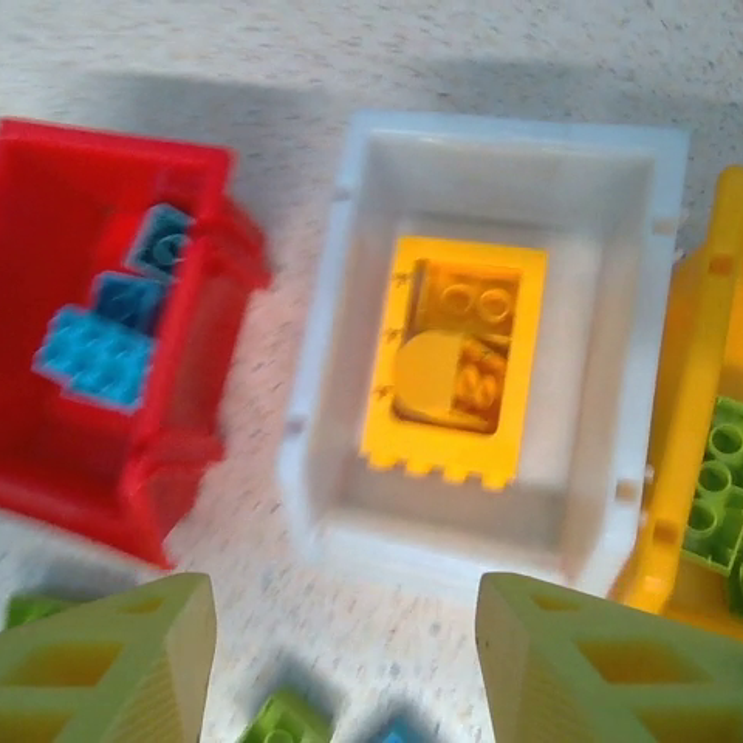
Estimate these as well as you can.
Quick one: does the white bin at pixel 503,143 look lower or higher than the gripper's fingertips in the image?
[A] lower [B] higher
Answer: B
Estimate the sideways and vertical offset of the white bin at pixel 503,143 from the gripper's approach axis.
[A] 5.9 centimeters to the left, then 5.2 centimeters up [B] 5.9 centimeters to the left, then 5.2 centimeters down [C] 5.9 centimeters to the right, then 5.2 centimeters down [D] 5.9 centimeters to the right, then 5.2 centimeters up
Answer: D
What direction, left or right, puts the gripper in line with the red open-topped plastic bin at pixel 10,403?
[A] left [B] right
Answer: A
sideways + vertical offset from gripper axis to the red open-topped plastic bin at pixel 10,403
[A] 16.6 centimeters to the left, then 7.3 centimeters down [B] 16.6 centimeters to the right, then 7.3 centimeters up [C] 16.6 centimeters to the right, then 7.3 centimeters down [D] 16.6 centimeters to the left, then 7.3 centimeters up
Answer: A
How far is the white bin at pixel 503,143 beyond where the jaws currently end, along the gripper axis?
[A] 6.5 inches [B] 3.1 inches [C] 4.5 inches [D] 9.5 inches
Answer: A
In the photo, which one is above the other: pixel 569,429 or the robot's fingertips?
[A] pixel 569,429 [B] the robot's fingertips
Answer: A
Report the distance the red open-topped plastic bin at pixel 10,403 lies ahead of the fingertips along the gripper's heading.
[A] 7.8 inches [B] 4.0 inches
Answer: A
